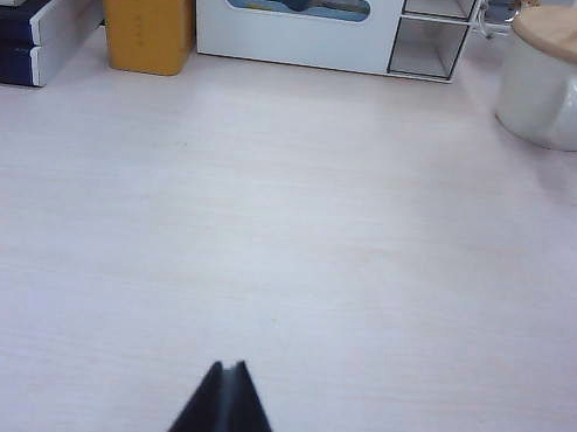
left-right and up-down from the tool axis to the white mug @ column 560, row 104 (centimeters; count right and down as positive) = (19.8, 7.9)
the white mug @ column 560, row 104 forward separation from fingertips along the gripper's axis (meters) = 0.276
